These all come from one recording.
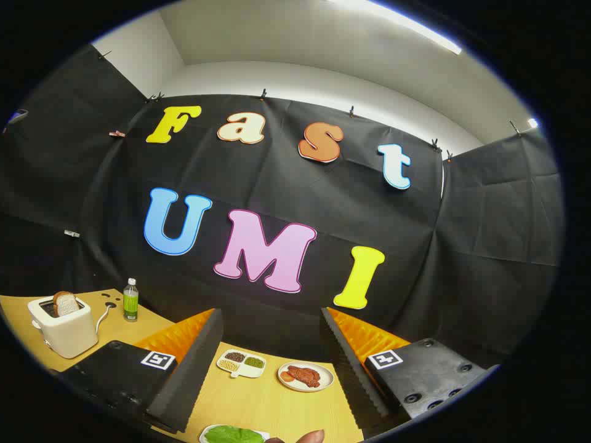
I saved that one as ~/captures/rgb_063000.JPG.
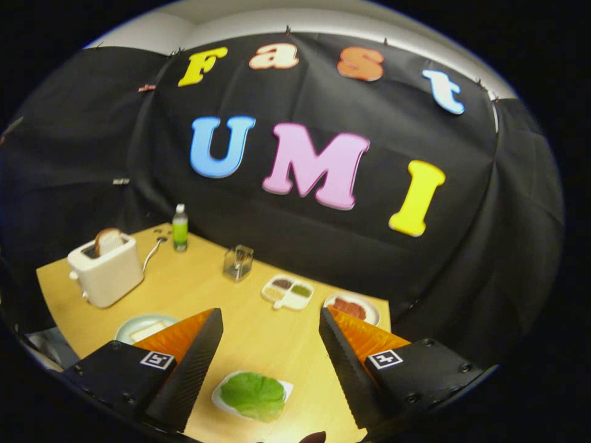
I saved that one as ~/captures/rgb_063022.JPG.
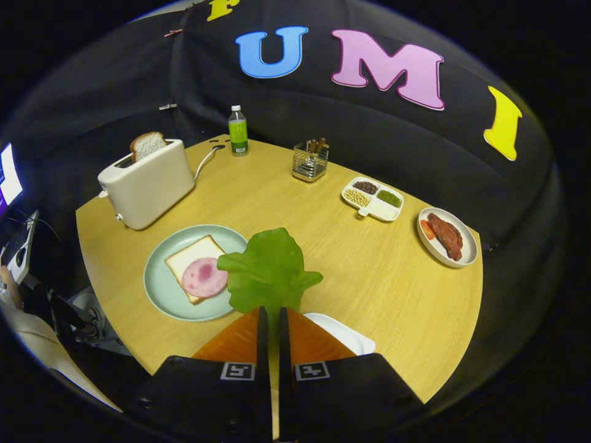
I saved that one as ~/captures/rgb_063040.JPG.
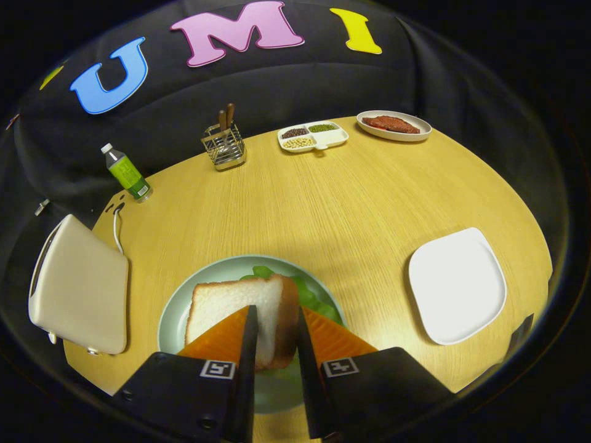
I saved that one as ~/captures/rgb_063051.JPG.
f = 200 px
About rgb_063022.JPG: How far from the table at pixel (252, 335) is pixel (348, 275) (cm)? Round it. About 48 cm
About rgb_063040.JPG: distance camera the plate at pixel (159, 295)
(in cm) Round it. About 26 cm
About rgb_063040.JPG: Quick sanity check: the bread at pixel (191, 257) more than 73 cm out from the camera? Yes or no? No
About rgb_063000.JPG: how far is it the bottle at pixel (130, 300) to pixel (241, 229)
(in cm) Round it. About 56 cm
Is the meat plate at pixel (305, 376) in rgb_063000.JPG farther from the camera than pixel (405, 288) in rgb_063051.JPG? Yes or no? Yes
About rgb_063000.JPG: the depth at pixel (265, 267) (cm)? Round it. About 73 cm
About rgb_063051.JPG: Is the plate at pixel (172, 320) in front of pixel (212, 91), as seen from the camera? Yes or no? Yes
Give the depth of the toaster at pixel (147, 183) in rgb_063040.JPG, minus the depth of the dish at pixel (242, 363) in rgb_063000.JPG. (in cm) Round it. -14 cm
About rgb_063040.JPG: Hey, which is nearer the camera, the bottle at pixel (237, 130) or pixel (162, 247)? Pixel (162, 247)
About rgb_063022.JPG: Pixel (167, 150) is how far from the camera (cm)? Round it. About 84 cm
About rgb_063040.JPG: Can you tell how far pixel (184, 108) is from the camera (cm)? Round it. About 85 cm
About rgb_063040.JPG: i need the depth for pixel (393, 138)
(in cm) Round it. About 52 cm
